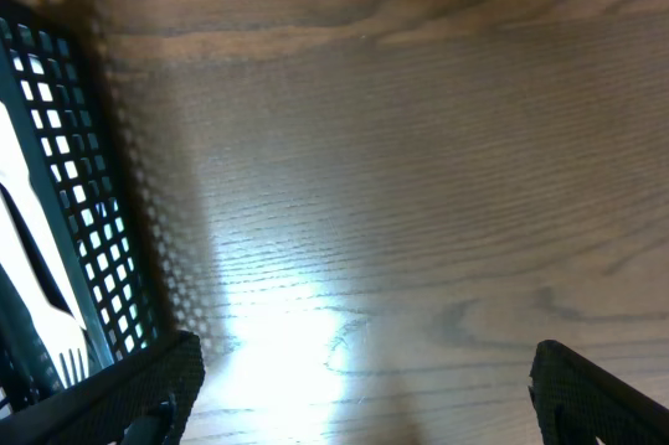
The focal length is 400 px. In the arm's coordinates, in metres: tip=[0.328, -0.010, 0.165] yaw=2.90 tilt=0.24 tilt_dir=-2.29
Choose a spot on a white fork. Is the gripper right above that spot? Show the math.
White fork: pixel (57, 326)
Where the gripper would land: (334, 215)
Offset right in the image ≈ -0.180 m
Offset up in the image ≈ -0.069 m
Image right, in the arm's axes = (cos(yaw), sin(yaw)) = (cos(2.90), sin(2.90)) = (-0.971, 0.239)
Image up, in the arm's axes = (-sin(yaw), cos(yaw)) = (-0.239, -0.971)
Move = offset right * image right + offset up * image up = -0.180 * (-0.971, 0.239) + (-0.069) * (-0.239, -0.971) = (0.191, 0.024) m
New position = tip + move = (0.328, -0.010) + (0.191, 0.024) = (0.519, 0.014) m
Distance to move = sqrt(0.191^2 + 0.024^2) = 0.193 m
Lined up (within 0.02 m)? 0.193 >= 0.02, so no
